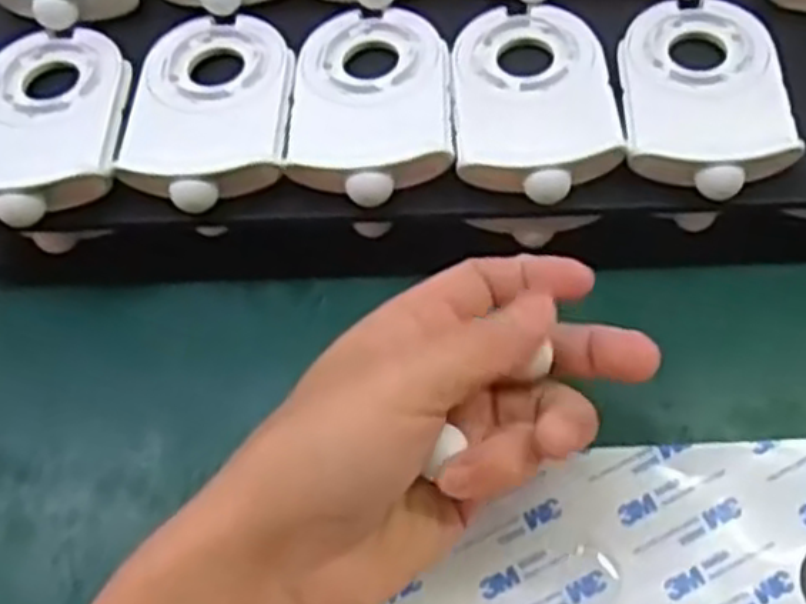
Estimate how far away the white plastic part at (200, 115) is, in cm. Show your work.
Endpoints: (204, 16), (204, 212)
Physical size ≈ 7.2 cm
Apparent size = 212 − 16 = 196 px
Focal length ≈ 970 px
Depth = focal length × physical size / apparent size = 970 × 7.2 / 196 = 35.6 cm
